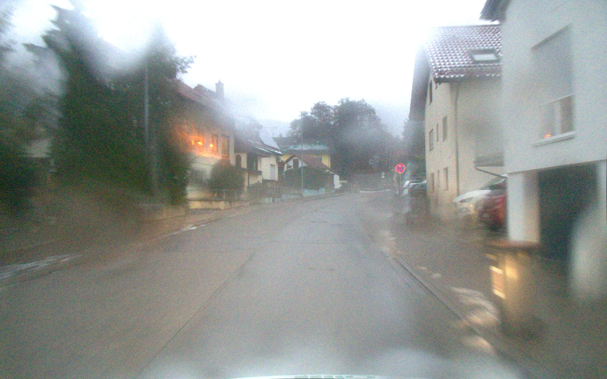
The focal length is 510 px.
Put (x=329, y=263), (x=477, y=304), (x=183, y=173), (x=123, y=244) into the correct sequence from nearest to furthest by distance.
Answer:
(x=477, y=304)
(x=329, y=263)
(x=123, y=244)
(x=183, y=173)

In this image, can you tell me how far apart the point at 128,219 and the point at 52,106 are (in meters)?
5.13

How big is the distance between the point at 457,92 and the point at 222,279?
19.4 metres

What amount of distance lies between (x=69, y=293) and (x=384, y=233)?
11050 mm

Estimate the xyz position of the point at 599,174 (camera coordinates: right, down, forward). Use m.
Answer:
(5.76, -0.22, 10.08)

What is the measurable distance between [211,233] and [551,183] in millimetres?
10345

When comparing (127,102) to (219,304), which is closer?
(219,304)

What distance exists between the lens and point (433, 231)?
649 inches

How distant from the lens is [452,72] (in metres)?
24.5

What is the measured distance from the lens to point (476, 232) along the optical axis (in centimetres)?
1521

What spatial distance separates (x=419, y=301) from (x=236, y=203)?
25.9 m

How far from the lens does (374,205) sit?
3636cm

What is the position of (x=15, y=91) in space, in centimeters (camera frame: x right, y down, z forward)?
(-614, -190, 1069)

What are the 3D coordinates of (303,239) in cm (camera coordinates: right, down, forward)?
(-16, 152, 1519)

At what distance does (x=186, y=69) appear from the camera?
23250 mm

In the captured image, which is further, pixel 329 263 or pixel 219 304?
pixel 329 263

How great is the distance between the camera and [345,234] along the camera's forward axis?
17084mm

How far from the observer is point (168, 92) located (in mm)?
21107

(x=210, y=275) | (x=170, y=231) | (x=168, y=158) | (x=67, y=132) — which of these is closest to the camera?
(x=210, y=275)

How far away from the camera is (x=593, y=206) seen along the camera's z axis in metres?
11.1

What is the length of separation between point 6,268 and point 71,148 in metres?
10.9

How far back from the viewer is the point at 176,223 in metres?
18.8

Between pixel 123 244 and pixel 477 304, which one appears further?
pixel 123 244
